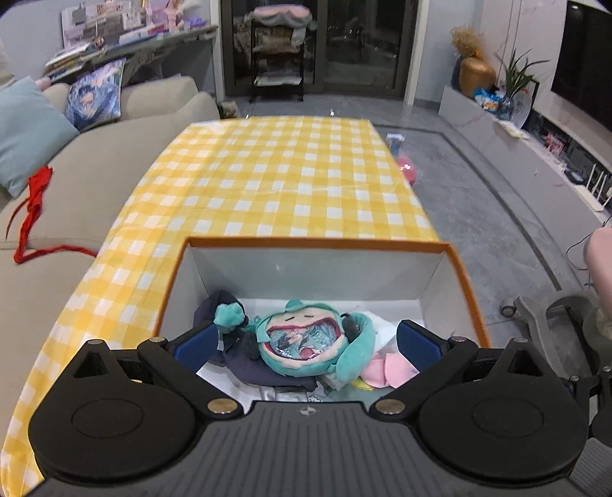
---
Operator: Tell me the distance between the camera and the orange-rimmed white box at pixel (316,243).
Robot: 28.6 centimetres
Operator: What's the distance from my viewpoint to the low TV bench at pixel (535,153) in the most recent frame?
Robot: 111.6 centimetres
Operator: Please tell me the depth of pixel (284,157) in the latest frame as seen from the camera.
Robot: 60.6 centimetres
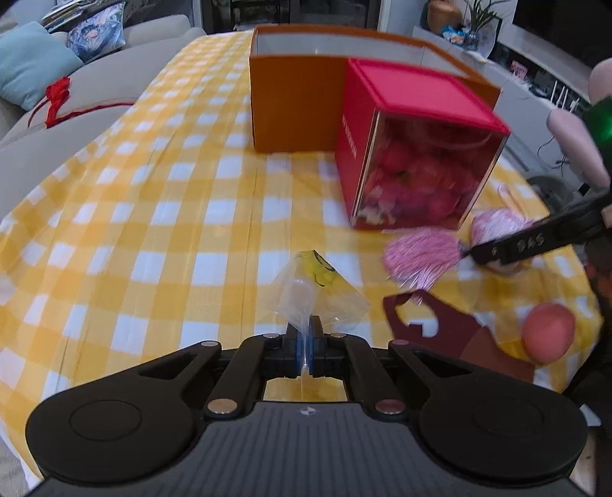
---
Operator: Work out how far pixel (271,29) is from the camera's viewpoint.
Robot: 32.7 centimetres
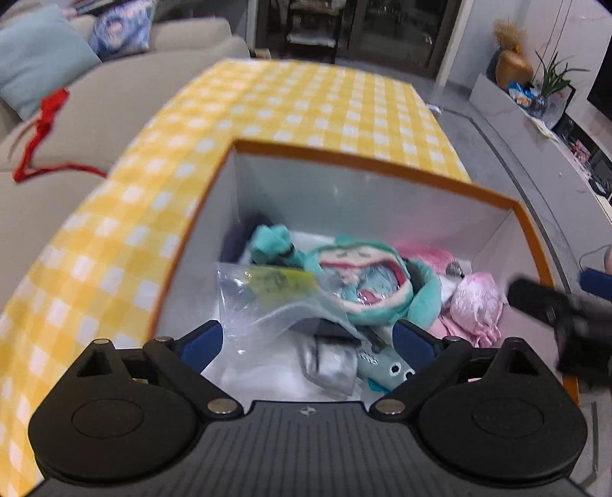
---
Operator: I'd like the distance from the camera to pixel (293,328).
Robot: 22.0 centimetres
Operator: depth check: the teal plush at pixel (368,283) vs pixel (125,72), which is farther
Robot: Pixel (125,72)
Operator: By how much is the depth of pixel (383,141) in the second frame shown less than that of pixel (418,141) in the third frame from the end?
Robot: 146.8 centimetres
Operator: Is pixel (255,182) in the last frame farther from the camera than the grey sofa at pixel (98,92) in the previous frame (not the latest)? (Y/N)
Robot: N
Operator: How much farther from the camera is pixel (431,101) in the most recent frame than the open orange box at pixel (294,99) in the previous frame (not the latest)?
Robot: 142.5 centimetres
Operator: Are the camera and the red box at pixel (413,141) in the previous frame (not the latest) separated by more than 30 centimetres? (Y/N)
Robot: N
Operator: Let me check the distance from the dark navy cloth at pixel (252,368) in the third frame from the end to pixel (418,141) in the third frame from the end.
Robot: 178.9 centimetres
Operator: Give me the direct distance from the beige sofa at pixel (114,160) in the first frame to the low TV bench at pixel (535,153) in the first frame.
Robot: 186.7 centimetres
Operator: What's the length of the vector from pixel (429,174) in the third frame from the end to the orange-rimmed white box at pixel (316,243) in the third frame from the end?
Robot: 130.6 centimetres
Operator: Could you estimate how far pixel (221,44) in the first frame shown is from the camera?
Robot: 178.0 centimetres
